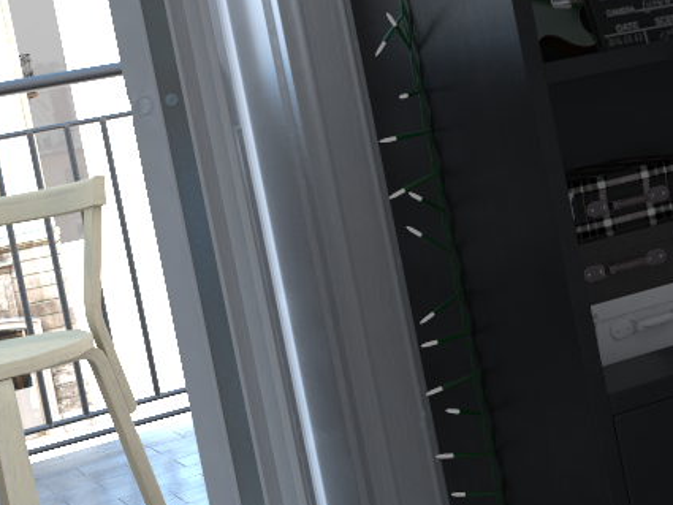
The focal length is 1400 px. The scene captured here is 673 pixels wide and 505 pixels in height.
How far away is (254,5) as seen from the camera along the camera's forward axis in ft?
5.17

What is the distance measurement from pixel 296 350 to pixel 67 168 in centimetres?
4356

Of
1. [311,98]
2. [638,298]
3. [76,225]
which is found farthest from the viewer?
[76,225]

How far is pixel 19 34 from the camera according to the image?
43709mm

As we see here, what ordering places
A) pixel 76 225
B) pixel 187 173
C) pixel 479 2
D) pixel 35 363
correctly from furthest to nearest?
pixel 76 225 → pixel 35 363 → pixel 479 2 → pixel 187 173

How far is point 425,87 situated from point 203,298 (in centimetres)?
43

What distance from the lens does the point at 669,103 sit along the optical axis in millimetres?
1699

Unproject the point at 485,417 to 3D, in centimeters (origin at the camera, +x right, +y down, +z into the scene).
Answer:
(15, 17, 146)

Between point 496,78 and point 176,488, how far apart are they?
6.66ft

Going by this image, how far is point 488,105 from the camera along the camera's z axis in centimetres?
131

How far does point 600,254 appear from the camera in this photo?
54.8 inches

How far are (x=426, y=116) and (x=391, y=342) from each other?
291mm

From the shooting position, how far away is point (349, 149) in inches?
61.7

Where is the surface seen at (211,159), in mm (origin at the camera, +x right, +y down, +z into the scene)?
(-98, -73, 1093)

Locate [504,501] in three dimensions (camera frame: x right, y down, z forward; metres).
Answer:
(0.17, 0.25, 1.47)

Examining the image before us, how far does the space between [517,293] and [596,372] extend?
0.39 ft

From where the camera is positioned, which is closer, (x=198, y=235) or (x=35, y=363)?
(x=198, y=235)

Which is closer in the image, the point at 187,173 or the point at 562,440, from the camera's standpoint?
the point at 187,173

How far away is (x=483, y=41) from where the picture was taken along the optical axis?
4.25ft

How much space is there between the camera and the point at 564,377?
1298 mm

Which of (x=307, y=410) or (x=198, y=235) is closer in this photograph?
(x=198, y=235)

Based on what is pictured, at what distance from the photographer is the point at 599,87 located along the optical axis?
1.66m

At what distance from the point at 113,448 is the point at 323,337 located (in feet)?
7.27
